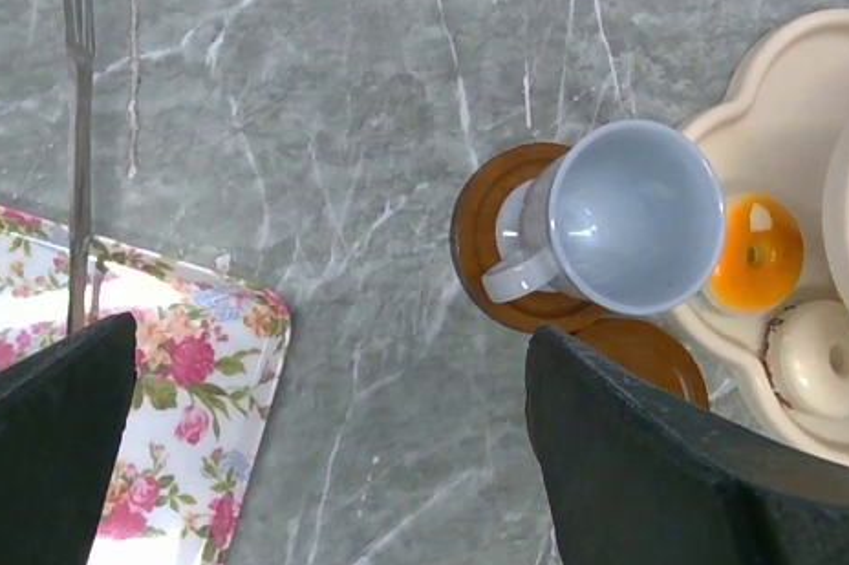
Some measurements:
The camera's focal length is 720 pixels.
Q1. To spot the orange doughnut near the end of an edge-to-edge sweep of the photo, should the sweep begin at the left or right edge?
A1. left

Q2. If this photo were flipped left to right, would the mug appear to the left or right of the orange doughnut?
A2. right

Q3. From the camera's view, which side of the mug, right or left, is nearer to the gripper?
A3. left

Q4. Which side of centre would the brown saucer at (x=639, y=346) appear on in a copy of this photo wrongly mirrored left-to-right once, left or right?
A4. left

Q5. Would the part of the floral rectangular tray at (x=211, y=330) survive a crop that discards the right half of the image?
A5. yes

Q6. To look directly at the brown saucer at (x=639, y=346), should a person facing the camera head-on turn right or left?
A6. left

